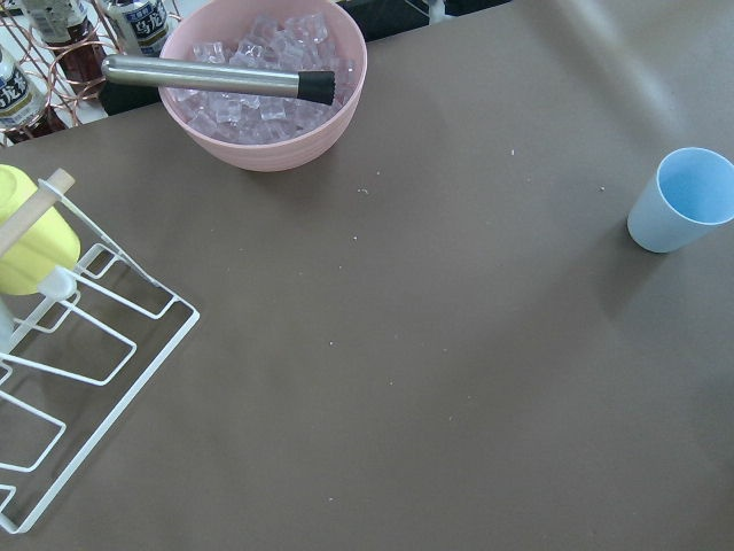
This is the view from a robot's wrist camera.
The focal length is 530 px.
The z-distance from the camera to the spot at pixel 431,350 is 48.6 cm.
distance from the spot at pixel 26,137 to the spot at pixel 112,331 is roughly 27.3 cm
The spot at pixel 26,137 appears at a camera distance of 59.0 cm.
By my estimate, the spot at pixel 112,331 is 48.6 cm from the camera.
Of the spot at pixel 627,172 and the spot at pixel 265,375, the lower depth value goes to the spot at pixel 265,375.
The photo places the spot at pixel 609,456 at a depth of 44.8 cm.
The actual distance between the spot at pixel 627,172 and the spot at pixel 609,456 is close to 29.0 cm.
The camera depth at the spot at pixel 696,300 is 50.2 cm.
